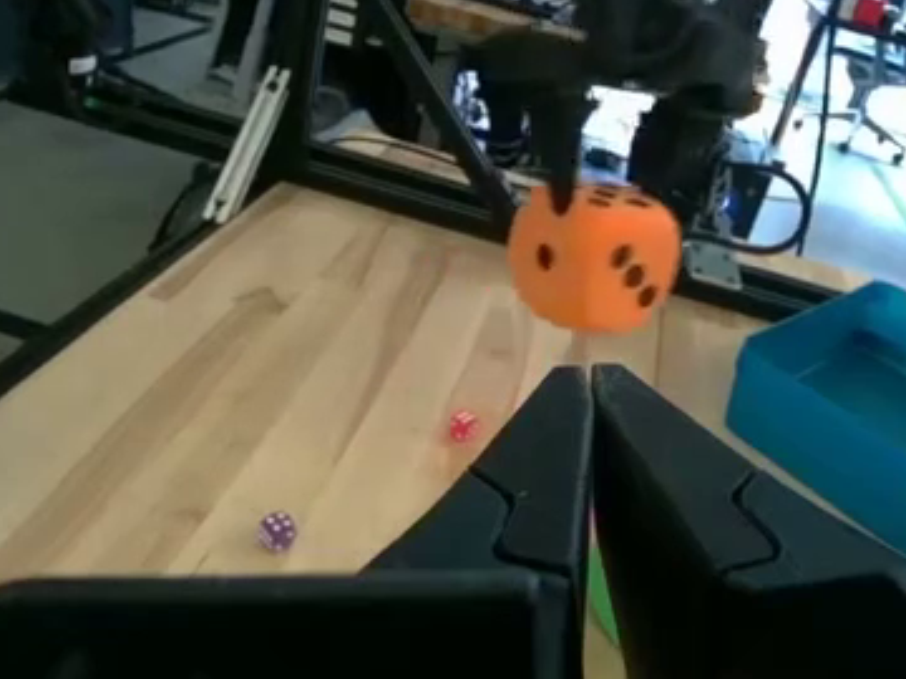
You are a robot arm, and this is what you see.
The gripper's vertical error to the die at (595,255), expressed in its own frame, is 10.5 cm down.
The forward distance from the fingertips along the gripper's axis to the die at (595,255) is 35.6 cm.
